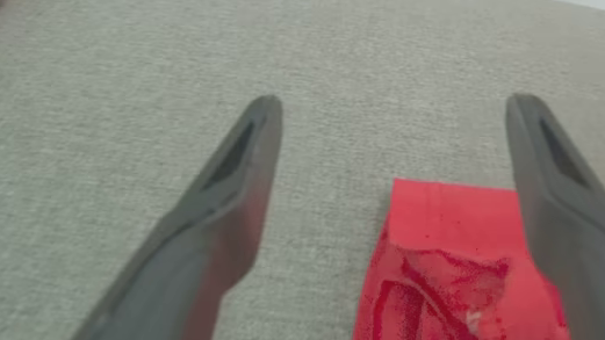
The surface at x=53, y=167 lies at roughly 22 centimeters from the camera.
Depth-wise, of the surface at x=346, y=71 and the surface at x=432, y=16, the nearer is the surface at x=346, y=71.
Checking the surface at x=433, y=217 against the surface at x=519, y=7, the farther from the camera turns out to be the surface at x=519, y=7.
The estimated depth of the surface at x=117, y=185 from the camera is 22 centimeters.
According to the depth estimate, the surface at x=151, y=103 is 25 centimeters from the camera.
